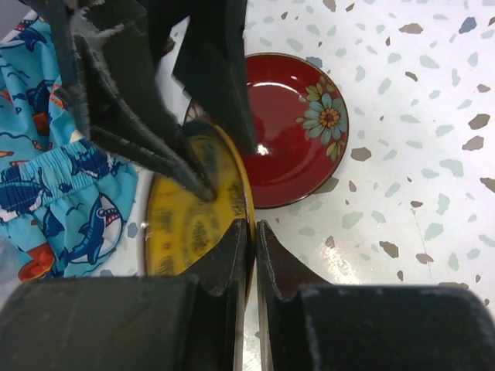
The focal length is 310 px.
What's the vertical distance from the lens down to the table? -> About 0.291m
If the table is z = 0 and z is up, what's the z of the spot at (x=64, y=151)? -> About 0.069m
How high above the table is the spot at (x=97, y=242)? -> About 0.028m
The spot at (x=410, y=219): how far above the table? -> About 0.000m
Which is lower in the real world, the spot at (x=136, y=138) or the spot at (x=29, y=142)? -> The spot at (x=29, y=142)
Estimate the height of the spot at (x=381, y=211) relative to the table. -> About 0.000m
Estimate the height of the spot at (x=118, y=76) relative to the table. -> About 0.192m
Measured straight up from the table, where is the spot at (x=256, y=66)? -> About 0.017m
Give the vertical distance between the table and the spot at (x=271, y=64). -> About 0.018m
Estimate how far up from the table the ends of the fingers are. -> About 0.142m
